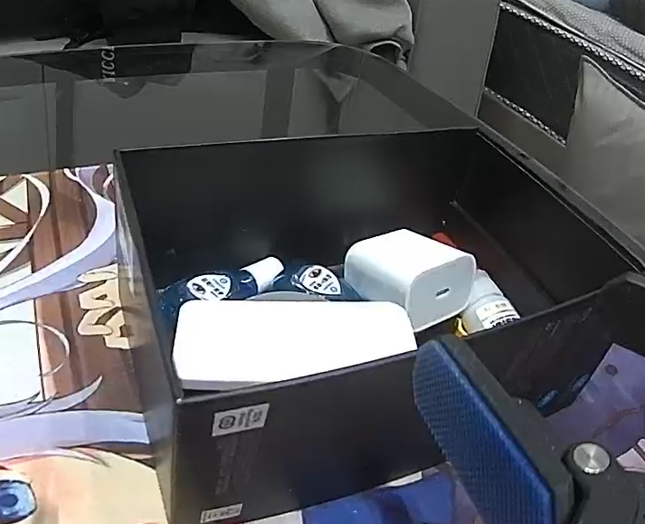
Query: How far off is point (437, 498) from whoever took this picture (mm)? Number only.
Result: 186
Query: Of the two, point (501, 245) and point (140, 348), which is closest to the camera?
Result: point (140, 348)
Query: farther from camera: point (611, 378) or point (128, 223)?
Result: point (611, 378)
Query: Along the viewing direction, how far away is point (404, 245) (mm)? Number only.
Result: 245
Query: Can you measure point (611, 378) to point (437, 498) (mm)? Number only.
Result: 119
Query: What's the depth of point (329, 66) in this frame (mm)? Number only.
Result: 546
